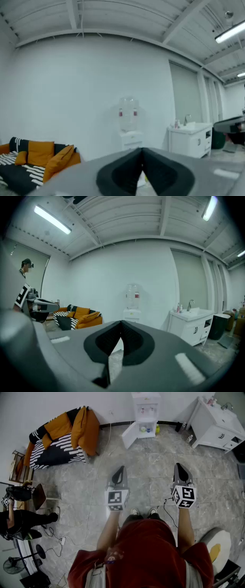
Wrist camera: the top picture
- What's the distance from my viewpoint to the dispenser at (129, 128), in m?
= 1.091
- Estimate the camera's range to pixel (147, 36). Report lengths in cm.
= 169.5
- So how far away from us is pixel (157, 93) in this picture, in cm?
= 160.5
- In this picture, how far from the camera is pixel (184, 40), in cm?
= 164.0
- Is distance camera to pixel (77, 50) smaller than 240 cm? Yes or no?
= yes
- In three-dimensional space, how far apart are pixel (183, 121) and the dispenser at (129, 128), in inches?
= 65.7
